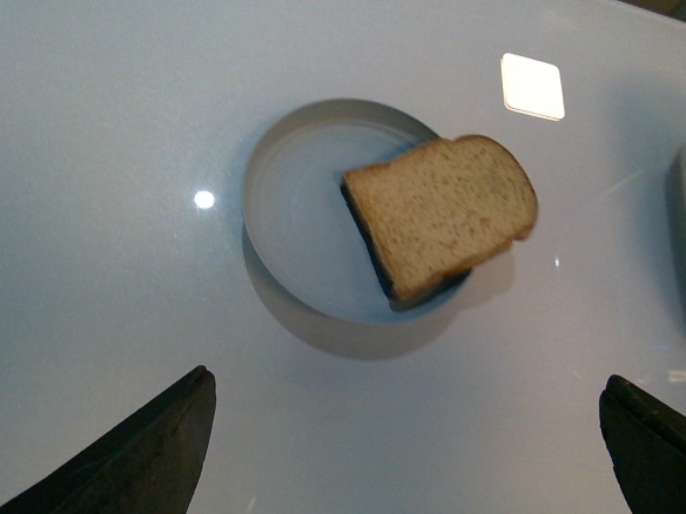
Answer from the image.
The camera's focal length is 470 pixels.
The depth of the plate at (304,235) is thirty-seven centimetres.
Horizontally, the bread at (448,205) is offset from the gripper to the right.
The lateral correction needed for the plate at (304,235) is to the left.
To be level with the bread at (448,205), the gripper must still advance twenty-eight centimetres.
